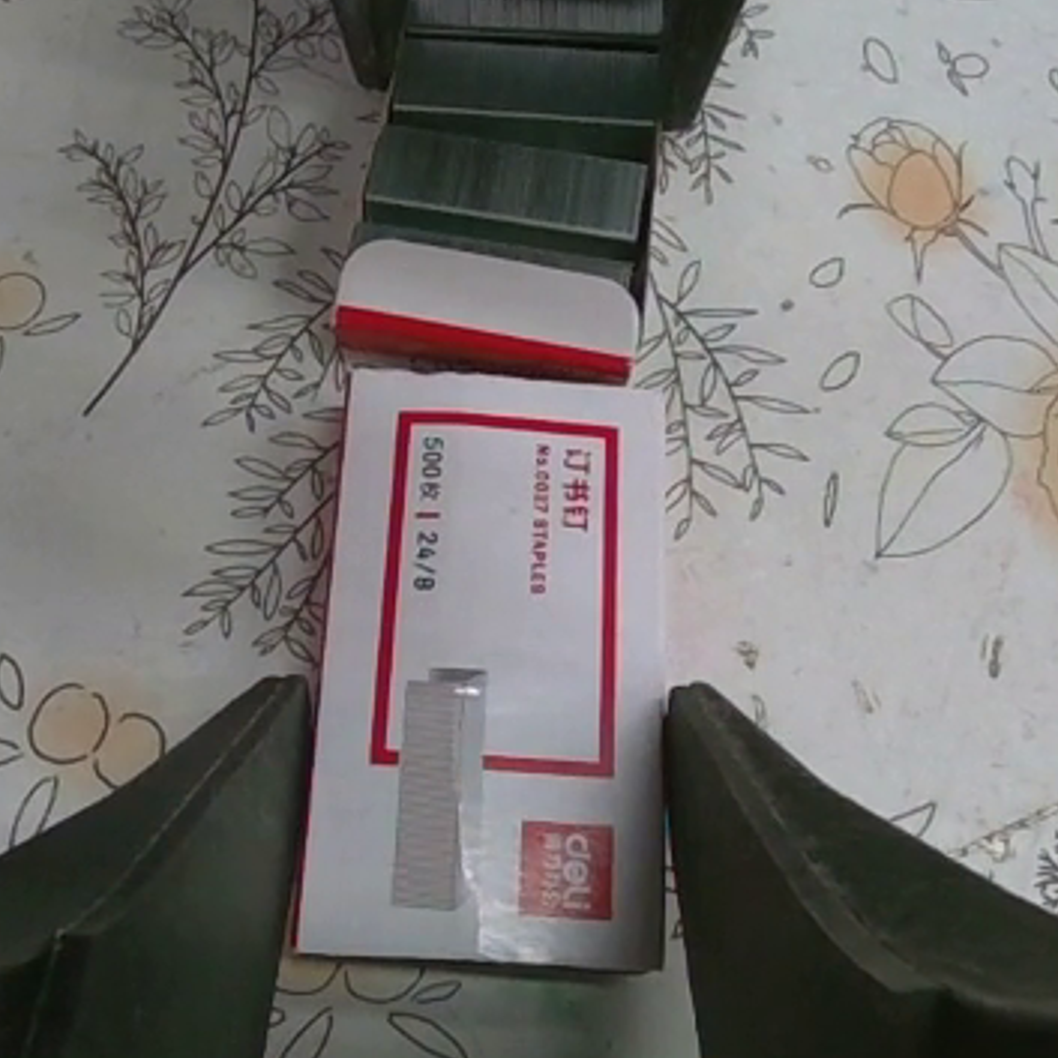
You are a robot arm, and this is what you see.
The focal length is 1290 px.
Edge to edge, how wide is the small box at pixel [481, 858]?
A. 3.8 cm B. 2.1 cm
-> A
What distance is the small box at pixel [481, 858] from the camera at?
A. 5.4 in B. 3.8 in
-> A
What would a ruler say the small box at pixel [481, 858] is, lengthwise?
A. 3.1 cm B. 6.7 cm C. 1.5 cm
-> B
